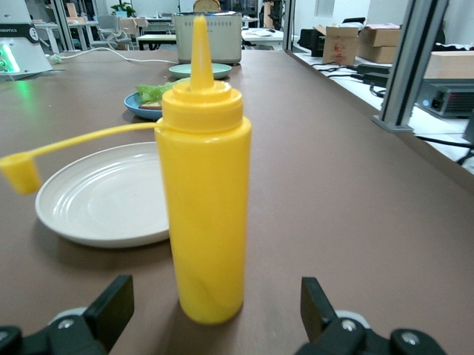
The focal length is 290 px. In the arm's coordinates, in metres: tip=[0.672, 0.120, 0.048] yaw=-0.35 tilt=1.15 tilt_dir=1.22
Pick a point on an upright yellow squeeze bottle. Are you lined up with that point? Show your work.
Upright yellow squeeze bottle: pixel (206, 214)
Going straight down, the gripper lands at: (219, 282)
Gap right in the image: about -0.005 m
Gap up in the image: about 0.003 m
Image right, in the arm's axes = (cos(yaw), sin(yaw)) = (cos(-0.35), sin(-0.35)) = (0.939, -0.343)
Image up, in the arm's axes = (-sin(yaw), cos(yaw)) = (0.343, 0.939)
Move = gap right * image right + gap up * image up = -0.005 * (0.939, -0.343) + 0.003 * (0.343, 0.939) = (-0.004, 0.005) m
New position = tip + move = (0.672, 0.120) + (-0.004, 0.005) = (0.668, 0.125) m
Distance to move = sqrt((-0.004)^2 + 0.005^2) = 0.006 m
Lined up (within 0.02 m)? 0.006 < 0.02, so yes
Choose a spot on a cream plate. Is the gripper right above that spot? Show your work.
Cream plate: pixel (104, 197)
Going straight down, the gripper lands at: (219, 282)
Gap right in the image: about -0.135 m
Gap up in the image: about 0.149 m
Image right, in the arm's axes = (cos(yaw), sin(yaw)) = (cos(-0.35), sin(-0.35)) = (0.939, -0.343)
Image up, in the arm's axes = (-sin(yaw), cos(yaw)) = (0.343, 0.939)
Move = gap right * image right + gap up * image up = -0.135 * (0.939, -0.343) + 0.149 * (0.343, 0.939) = (-0.076, 0.186) m
New position = tip + move = (0.672, 0.120) + (-0.076, 0.186) = (0.596, 0.306) m
Distance to move = sqrt((-0.076)^2 + 0.186^2) = 0.201 m
Lined up (within 0.02 m)? 0.201 >= 0.02, so no
